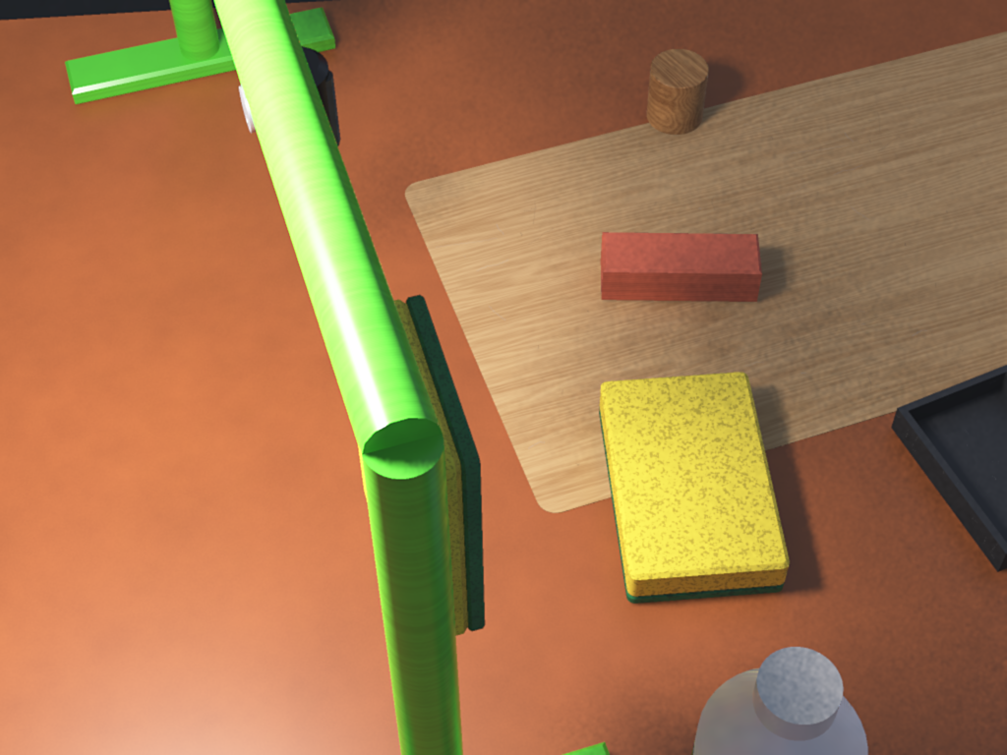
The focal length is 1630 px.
The distance from the camera to the cylinder near (677, 91) is 929 mm.
The sponge near (690, 489) is at a depth of 776 mm.
The z-distance from the camera to the block near (680, 266) is 860 mm.
Relative to the camera, the point at (799, 146) is deeper than the point at (517, 620) by 187 mm.
From the point at (799, 146) to the sponge near (690, 489) it is 269 mm.
The distance between the lens and the point at (676, 590) is 759 mm.
Judging by eye, the point at (975, 462) is 811 mm from the camera.
